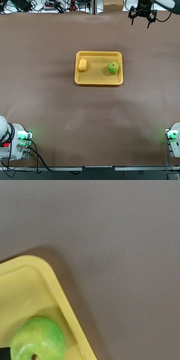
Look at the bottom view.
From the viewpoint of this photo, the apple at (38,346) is 42.0cm away.
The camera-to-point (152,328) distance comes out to 49.5cm.
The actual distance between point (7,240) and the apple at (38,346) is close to 15.7cm.
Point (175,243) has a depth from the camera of 43.6cm.
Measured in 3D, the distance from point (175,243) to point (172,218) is 3.9cm.
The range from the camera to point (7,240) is 43.1cm.
